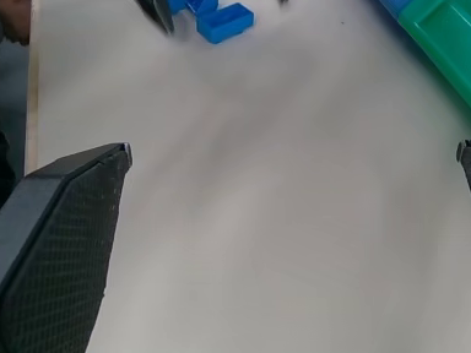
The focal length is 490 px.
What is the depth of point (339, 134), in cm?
24.1
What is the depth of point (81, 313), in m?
0.07
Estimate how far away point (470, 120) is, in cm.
25.3
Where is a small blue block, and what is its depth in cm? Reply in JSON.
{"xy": [222, 25], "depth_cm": 28.1}
